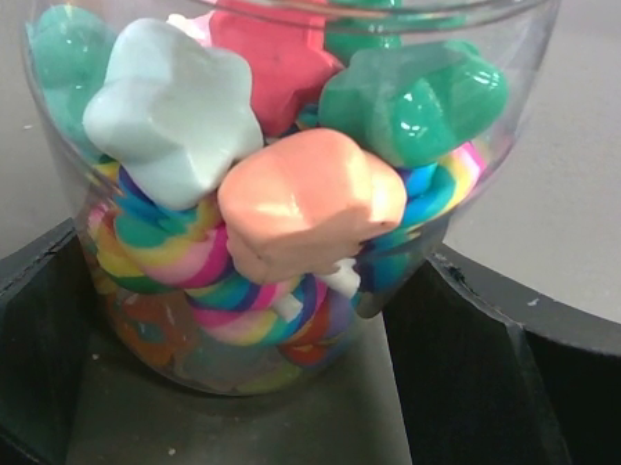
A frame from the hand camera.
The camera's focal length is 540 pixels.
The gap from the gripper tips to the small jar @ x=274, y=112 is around 8.7 cm.
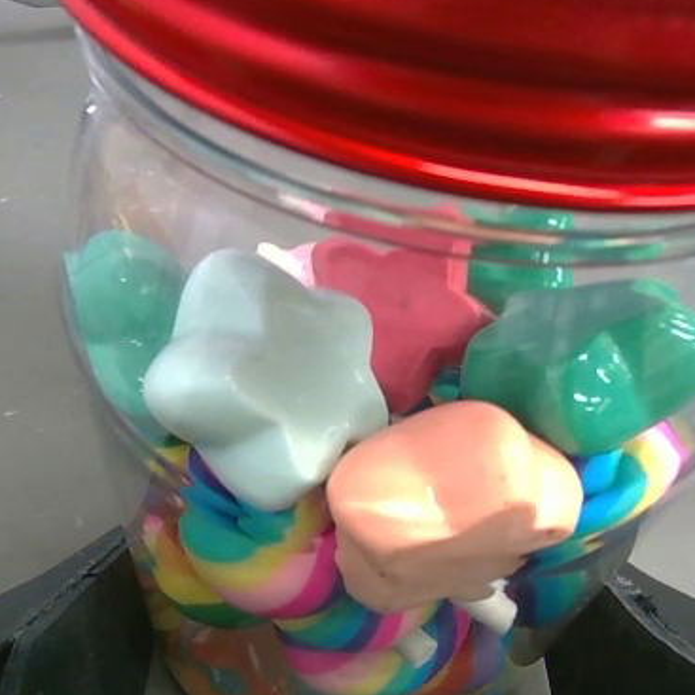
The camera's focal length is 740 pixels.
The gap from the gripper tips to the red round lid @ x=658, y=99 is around 11.2 cm.
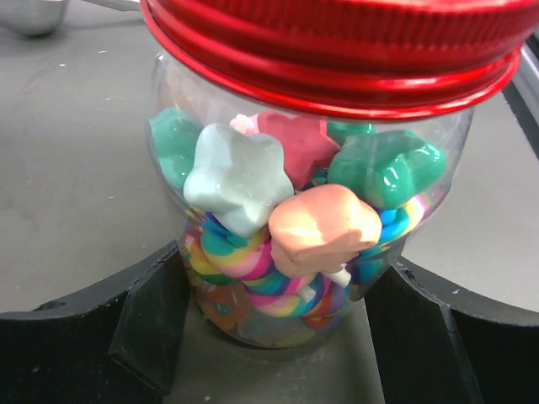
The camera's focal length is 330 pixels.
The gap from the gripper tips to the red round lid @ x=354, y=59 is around 11.1 cm.
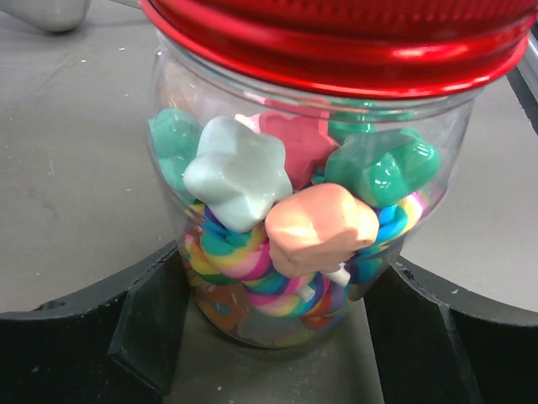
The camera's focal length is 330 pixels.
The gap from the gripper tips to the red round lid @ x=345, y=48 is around 11.0 cm.
